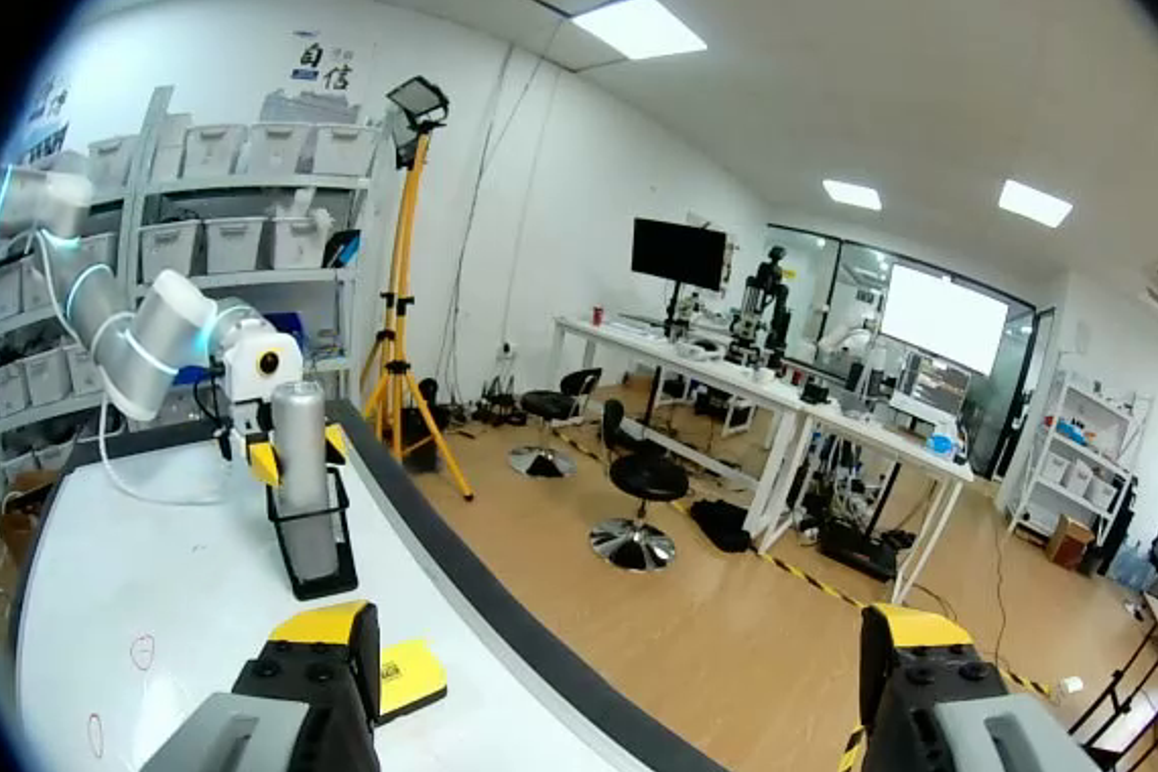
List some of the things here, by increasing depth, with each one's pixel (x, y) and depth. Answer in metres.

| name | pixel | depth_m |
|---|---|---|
| white storage bin | [340, 149] | 1.254 |
| white desk | [949, 478] | 1.262 |
| white storage bin | [299, 242] | 1.287 |
| white screen | [929, 313] | 1.539 |
| black stool | [645, 474] | 1.651 |
| white desk | [783, 399] | 1.723 |
| yellow tripod | [382, 405] | 1.857 |
| black monitor | [695, 256] | 2.294 |
| black stool | [539, 460] | 2.341 |

